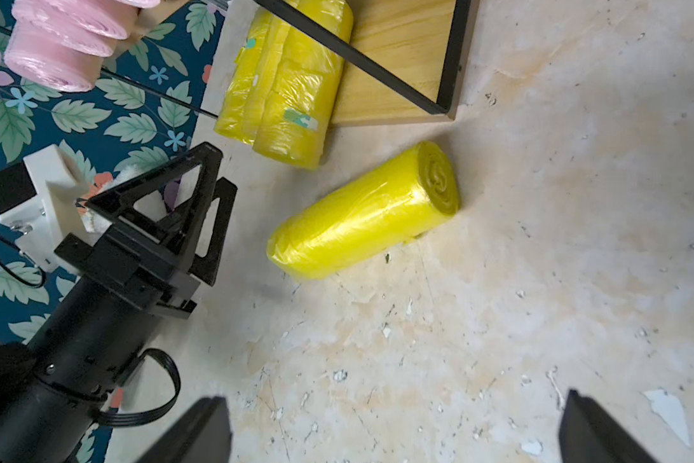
What's the remaining forward stroke to the pink roll at (42, 61)?
In the pointing direction, the distance still to close between the jaws and the pink roll at (42, 61) is 216 mm.
In the image from the wrist camera, what shift lines the gripper up on the pink roll at (42, 61)?
To center the pink roll at (42, 61) on the tool axis, the gripper moves 225 mm left and 27 mm up.
What distance separates the shelved yellow roll at (229, 127) from the camera?
Measured from the camera, the shelved yellow roll at (229, 127) is 427 mm away.
How far should the hand move laterally to line up with the shelved yellow roll at (229, 127)?
Taken left-right from the claw, the shelved yellow roll at (229, 127) is located 157 mm left.
